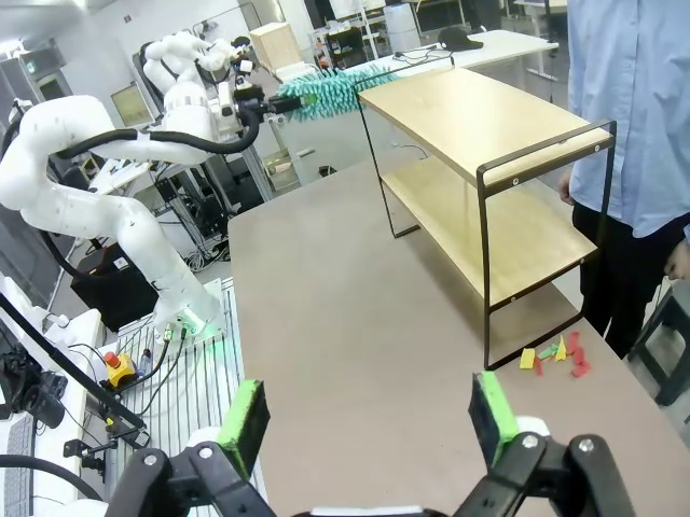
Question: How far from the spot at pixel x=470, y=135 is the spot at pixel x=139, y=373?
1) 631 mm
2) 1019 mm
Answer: 2) 1019 mm

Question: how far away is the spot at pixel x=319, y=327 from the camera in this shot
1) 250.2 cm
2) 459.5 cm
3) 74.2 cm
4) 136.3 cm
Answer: 3) 74.2 cm

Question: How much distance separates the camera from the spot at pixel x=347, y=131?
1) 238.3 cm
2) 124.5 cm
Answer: 1) 238.3 cm

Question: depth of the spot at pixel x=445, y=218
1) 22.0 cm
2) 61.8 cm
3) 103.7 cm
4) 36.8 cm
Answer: 2) 61.8 cm

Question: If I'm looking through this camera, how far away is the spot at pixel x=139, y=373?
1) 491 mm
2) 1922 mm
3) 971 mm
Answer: 3) 971 mm

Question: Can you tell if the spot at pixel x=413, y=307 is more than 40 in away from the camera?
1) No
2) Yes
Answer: 1) No

